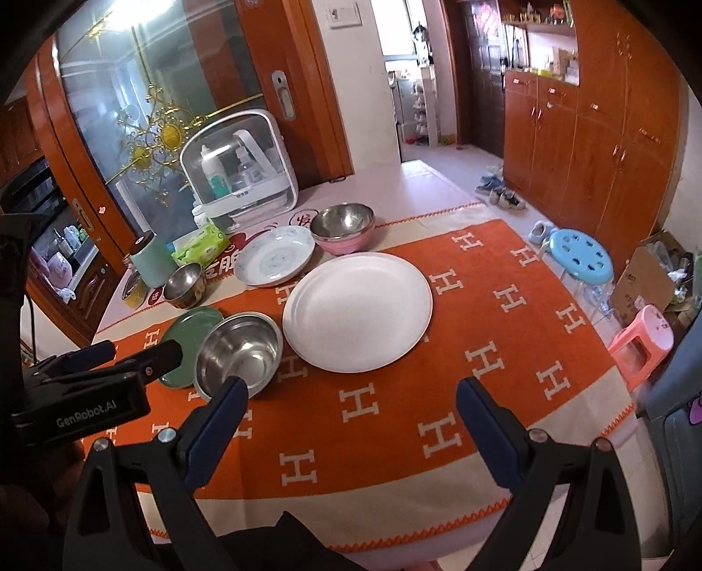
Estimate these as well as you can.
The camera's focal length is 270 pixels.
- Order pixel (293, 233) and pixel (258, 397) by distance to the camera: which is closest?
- pixel (258, 397)
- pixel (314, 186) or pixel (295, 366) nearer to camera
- pixel (295, 366)
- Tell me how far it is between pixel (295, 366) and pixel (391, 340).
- approx. 14.2 cm
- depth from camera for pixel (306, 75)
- approx. 52.0 cm
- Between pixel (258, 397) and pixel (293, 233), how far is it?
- approx. 35.8 cm
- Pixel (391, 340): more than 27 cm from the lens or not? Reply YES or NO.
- YES
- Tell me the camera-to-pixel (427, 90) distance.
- approx. 227.7 cm
